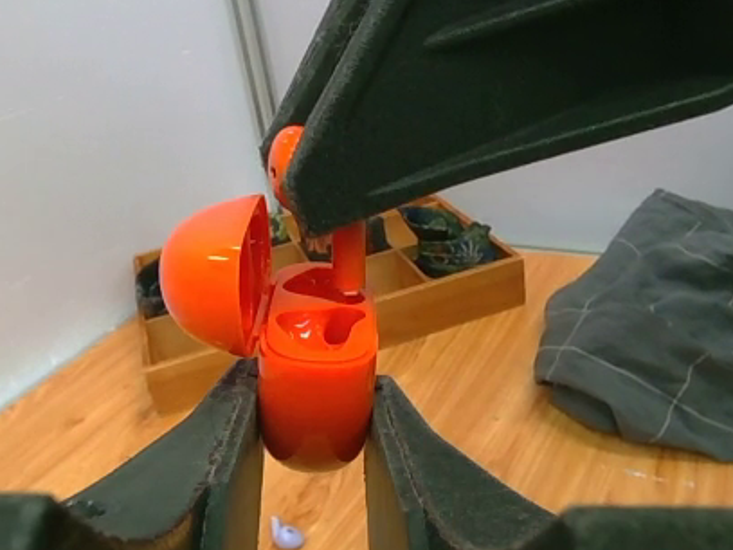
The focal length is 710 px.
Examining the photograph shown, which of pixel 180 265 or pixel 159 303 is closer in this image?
pixel 180 265

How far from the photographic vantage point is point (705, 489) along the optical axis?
17.33 inches

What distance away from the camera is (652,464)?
0.465 meters

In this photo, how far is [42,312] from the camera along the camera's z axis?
2.302 ft

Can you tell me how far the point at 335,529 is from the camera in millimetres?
451

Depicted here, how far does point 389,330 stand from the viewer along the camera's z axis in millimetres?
627

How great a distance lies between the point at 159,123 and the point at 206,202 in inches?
4.88

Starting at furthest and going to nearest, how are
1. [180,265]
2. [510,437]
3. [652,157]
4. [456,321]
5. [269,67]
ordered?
[269,67]
[652,157]
[456,321]
[510,437]
[180,265]

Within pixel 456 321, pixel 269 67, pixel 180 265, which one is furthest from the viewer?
pixel 269 67

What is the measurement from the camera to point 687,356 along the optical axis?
47.6 centimetres

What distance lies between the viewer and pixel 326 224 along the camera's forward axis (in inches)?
4.83

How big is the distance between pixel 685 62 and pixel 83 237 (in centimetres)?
70.7

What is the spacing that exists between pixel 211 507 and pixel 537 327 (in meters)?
0.575

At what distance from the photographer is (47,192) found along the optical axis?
0.691 meters

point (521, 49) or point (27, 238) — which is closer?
point (521, 49)

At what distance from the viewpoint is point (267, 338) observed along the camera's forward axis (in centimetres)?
11.6

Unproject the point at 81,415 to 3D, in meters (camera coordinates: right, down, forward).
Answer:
(-0.253, 0.125, 0.606)

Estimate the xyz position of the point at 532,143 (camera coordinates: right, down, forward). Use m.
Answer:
(0.028, -0.022, 0.123)

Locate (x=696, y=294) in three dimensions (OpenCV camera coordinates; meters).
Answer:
(0.239, 0.015, 0.526)

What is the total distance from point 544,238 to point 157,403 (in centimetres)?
49.2

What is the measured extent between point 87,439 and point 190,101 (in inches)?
17.53

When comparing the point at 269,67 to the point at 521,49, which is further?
the point at 269,67

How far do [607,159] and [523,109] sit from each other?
69.0 centimetres
